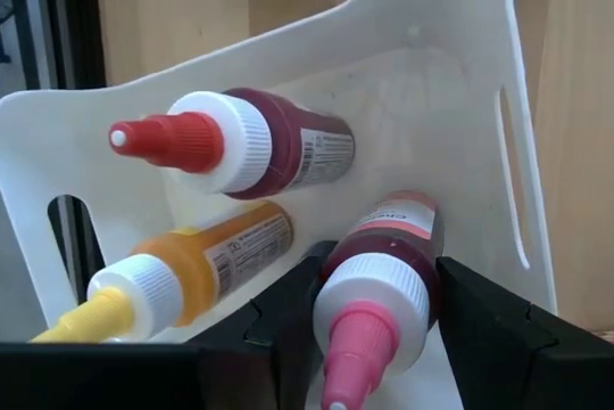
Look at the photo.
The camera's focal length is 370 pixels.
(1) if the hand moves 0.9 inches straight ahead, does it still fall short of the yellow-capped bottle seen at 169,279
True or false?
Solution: false
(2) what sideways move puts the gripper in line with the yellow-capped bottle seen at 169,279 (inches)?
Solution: left by 2.6 inches
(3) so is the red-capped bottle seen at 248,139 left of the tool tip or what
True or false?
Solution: true
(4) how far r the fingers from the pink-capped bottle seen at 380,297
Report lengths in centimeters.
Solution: 2.9 centimeters
